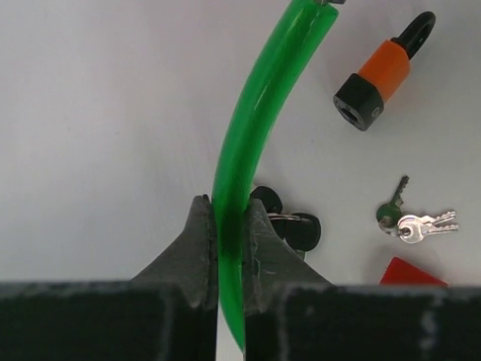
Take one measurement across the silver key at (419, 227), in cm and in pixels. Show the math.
Actual span ≈ 2.7 cm
Opposite edges: (399, 231), (449, 223)
Apparent span = √((449 - 399)² + (231 - 223)²) = 51 px
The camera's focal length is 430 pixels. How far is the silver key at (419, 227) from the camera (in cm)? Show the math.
Distance from the camera = focal length × actual span / apparent span = 430 × 2.7 / 51 = 22.8 cm
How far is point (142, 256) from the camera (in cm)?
31.6
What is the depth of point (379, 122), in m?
0.260
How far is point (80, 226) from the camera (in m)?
0.342
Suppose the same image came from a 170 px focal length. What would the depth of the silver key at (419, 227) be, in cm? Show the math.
Distance from the camera = focal length × actual span / apparent span = 170 × 2.7 / 51 = 9.0 cm
